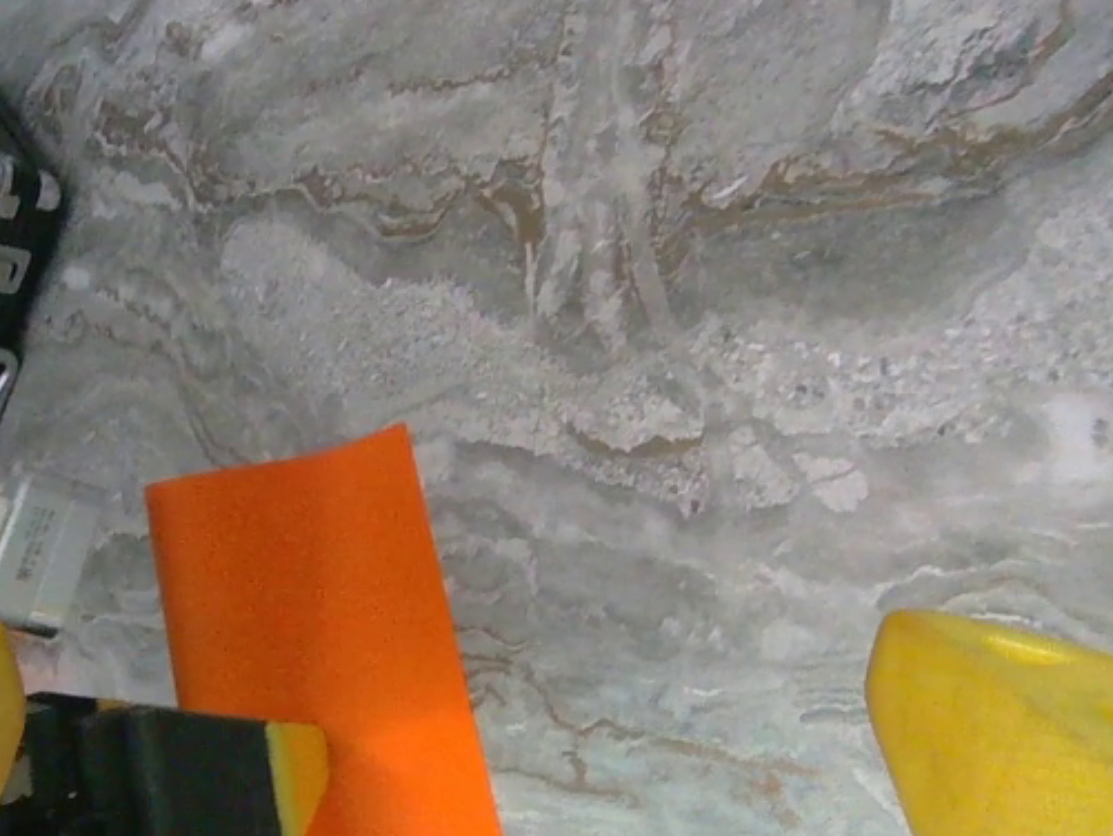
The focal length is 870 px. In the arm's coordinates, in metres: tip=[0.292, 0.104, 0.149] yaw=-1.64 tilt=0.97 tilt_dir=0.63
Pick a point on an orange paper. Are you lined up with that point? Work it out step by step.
Orange paper: pixel (296, 565)
Where the gripper would land, going straight down: (861, 595)
Gap right in the picture: about -0.184 m
Gap up in the picture: about 0.006 m
Picture right, in the arm's axes = (cos(yaw), sin(yaw)) = (cos(-1.64), sin(-1.64)) = (-0.069, -0.998)
Picture up, in the arm's axes = (-sin(yaw), cos(yaw)) = (0.998, -0.069)
Move = gap right * picture right + gap up * picture up = -0.184 * (-0.069, -0.998) + 0.006 * (0.998, -0.069) = (0.019, 0.183) m
Target = tip + move = (0.292, 0.104) + (0.019, 0.183) = (0.311, 0.287) m
Distance to move = sqrt(0.019^2 + 0.183^2) = 0.184 m
Lined up (within 0.02 m)? 0.184 >= 0.02, so no
